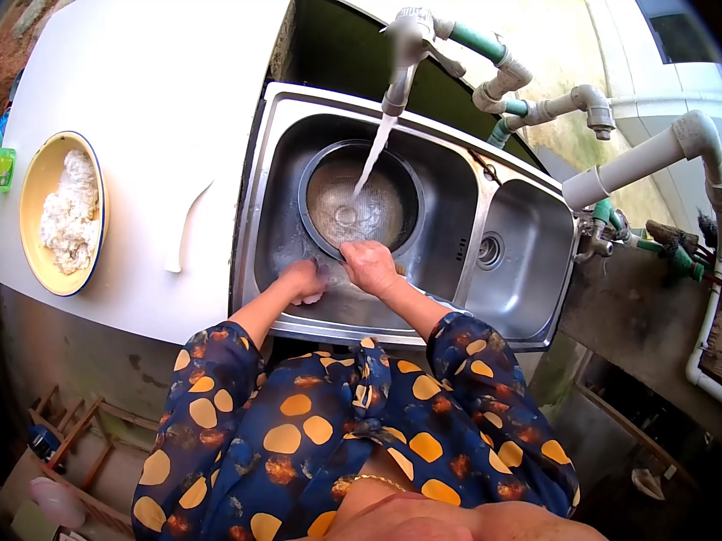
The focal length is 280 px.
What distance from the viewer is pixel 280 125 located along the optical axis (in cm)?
38.8

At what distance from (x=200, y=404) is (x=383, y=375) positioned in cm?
18.0

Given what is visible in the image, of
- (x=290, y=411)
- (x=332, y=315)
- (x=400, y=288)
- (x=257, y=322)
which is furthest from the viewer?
(x=332, y=315)

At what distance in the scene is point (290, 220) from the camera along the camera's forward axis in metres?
0.600

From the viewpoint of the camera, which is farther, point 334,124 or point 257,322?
point 334,124

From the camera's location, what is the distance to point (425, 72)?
53.5 centimetres

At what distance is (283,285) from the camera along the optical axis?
1.419 ft

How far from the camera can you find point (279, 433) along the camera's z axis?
19.6cm

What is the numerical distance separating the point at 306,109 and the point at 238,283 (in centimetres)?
30.8

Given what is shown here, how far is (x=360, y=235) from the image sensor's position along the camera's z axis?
0.620 m

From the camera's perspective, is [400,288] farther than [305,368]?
Yes

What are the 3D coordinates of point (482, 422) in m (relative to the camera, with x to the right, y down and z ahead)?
(0.123, 0.151, 0.227)

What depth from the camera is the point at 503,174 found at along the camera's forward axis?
1.612ft

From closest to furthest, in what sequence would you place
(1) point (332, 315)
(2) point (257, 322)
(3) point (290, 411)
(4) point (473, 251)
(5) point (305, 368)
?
(3) point (290, 411)
(5) point (305, 368)
(2) point (257, 322)
(4) point (473, 251)
(1) point (332, 315)

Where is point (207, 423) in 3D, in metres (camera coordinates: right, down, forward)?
(-0.133, 0.136, 0.190)

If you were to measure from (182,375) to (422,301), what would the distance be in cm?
33.9

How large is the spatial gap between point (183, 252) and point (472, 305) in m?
0.716

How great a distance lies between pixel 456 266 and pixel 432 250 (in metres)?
0.104

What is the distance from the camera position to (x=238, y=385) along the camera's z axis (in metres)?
0.280

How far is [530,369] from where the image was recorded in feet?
5.190

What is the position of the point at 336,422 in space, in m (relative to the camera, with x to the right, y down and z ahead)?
(-0.021, 0.142, 0.230)

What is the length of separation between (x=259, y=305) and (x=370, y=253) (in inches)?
7.30

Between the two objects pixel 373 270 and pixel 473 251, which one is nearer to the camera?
pixel 373 270
